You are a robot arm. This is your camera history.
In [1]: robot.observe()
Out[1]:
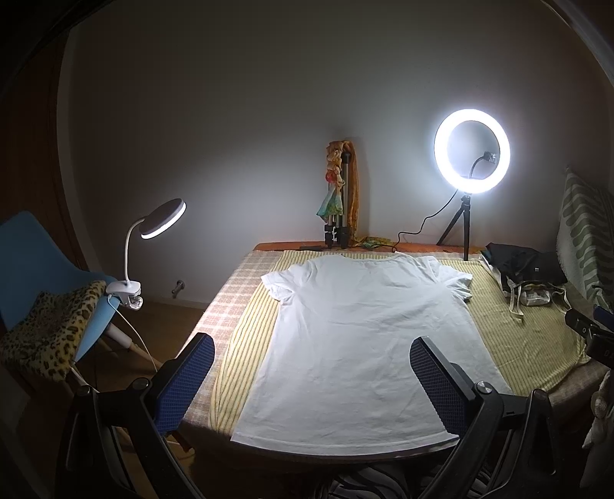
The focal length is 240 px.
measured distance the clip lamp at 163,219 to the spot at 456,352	56.2 centimetres.
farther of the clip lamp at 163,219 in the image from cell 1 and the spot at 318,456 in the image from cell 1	The clip lamp at 163,219 in the image from cell 1.
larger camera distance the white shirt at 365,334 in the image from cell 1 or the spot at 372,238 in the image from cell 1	The spot at 372,238 in the image from cell 1.
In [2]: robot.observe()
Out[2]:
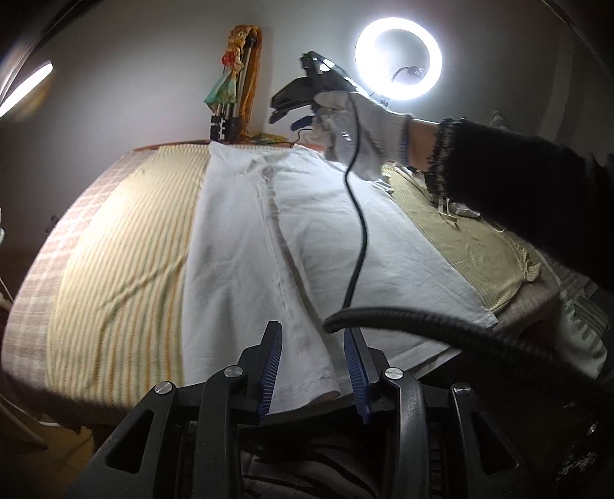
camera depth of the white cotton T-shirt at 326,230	29.9 centimetres.
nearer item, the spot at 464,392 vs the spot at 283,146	The spot at 464,392.
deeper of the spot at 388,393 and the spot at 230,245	The spot at 230,245.
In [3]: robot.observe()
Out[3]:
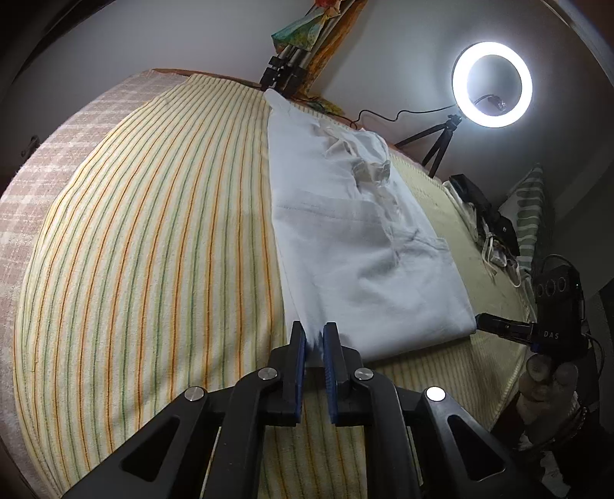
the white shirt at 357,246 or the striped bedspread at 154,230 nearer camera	The striped bedspread.
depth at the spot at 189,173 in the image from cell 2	36.1 centimetres.
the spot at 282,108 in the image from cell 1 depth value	60.1 centimetres.
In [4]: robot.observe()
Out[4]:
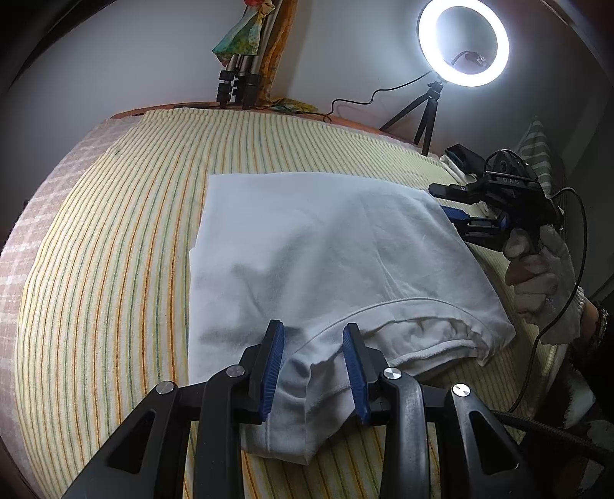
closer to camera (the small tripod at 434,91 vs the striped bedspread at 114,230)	The striped bedspread.
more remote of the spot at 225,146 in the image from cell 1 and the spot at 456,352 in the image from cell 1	The spot at 225,146 in the image from cell 1.
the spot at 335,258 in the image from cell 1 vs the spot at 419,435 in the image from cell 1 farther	The spot at 335,258 in the image from cell 1.
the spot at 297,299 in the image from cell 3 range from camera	13.7 centimetres.
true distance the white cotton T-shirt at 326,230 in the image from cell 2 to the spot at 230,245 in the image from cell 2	12.2 centimetres.
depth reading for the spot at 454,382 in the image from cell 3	17.2 centimetres.
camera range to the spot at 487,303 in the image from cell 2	26.7 centimetres.
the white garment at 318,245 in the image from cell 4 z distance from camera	15.0 centimetres.
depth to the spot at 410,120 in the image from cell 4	49.2 centimetres.
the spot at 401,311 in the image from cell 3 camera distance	15.7 centimetres.
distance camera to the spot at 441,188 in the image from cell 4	22.0 centimetres.
